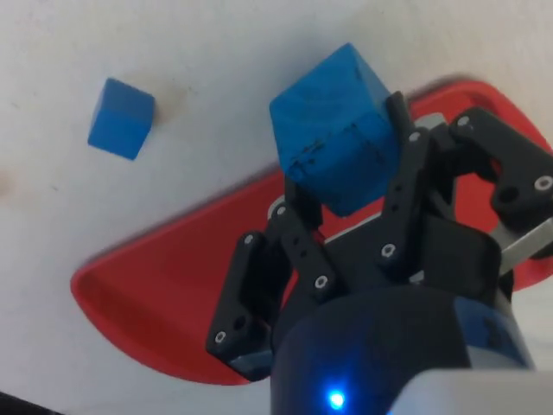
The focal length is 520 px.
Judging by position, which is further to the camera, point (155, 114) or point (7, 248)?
point (7, 248)

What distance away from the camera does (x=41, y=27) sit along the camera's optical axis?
275 mm

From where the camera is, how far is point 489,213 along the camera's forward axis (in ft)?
1.360

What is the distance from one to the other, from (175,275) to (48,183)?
13.0 cm

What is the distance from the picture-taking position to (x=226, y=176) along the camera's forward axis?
1.195 feet

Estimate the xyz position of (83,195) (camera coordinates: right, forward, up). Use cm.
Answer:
(-13.5, 36.7, 1.5)

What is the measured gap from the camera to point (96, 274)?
1.394ft

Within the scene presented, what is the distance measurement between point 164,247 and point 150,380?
24.0 centimetres

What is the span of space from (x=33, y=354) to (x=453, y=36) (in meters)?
0.470

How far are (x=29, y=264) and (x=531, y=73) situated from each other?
1.258 ft

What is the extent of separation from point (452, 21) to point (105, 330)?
1.162 feet

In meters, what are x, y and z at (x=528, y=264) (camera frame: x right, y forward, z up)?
(0.218, 0.461, -0.041)

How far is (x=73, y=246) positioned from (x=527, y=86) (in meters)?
0.337

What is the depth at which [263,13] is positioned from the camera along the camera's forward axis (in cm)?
27.9

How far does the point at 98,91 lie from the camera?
0.306 metres

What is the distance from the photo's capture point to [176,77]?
0.994ft

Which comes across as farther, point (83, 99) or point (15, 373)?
point (15, 373)

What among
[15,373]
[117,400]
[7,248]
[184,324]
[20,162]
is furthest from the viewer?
[117,400]

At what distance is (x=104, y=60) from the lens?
291mm

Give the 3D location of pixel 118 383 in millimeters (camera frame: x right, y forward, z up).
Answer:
(-176, 584, -184)

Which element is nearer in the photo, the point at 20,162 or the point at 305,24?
the point at 305,24

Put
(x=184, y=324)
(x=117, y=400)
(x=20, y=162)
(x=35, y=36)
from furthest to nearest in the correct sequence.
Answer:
(x=117, y=400), (x=184, y=324), (x=20, y=162), (x=35, y=36)

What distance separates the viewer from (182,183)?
1.200 ft
